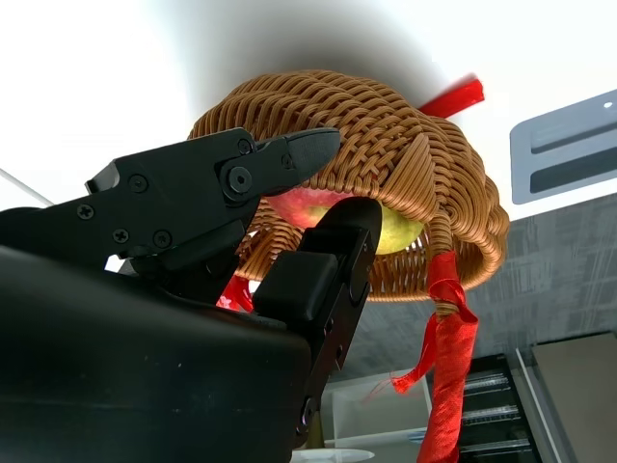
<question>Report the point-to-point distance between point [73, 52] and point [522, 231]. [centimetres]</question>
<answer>138.0 cm.</answer>
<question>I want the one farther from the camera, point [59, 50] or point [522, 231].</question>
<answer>Point [522, 231].</answer>
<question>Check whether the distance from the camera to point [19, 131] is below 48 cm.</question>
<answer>Yes.</answer>
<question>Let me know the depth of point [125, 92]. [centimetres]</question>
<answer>24.1 cm.</answer>
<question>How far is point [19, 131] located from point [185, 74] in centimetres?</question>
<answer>12.9 cm.</answer>
